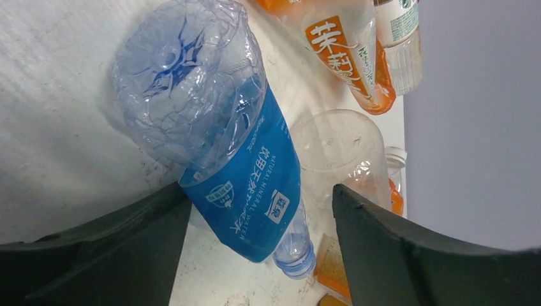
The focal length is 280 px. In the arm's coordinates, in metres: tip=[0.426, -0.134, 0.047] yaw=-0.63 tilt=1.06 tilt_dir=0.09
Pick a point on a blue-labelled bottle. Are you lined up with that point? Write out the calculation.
Blue-labelled bottle: at (203, 116)
Going straight down, the gripper lands at: (259, 187)
Error right in the picture ≈ -0.036 m
Error up in the picture ≈ 0.041 m
Picture right, in the arm's axes = (cos(yaw), sin(yaw)) = (cos(-0.63), sin(-0.63)) = (0.808, -0.589)
Picture up, in the arm's axes = (-sin(yaw), cos(yaw)) = (0.589, 0.808)
Move = error right × picture right + error up × picture up = -0.036 × (0.808, -0.589) + 0.041 × (0.589, 0.808) = (-0.005, 0.054) m
New position = tip + move = (0.426, -0.134) + (-0.005, 0.054) = (0.421, -0.080) m
Length of the move = √((-0.005)² + 0.054²) = 0.054 m
Lined up (within 0.02 m)? 0.054 ≥ 0.02, so no
